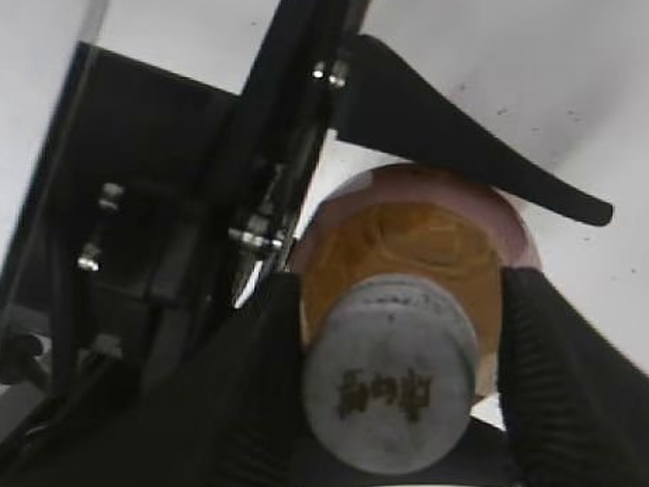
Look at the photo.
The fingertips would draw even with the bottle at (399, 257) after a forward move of 0.9 inches.
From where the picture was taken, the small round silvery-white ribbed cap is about 4.2 inches away.
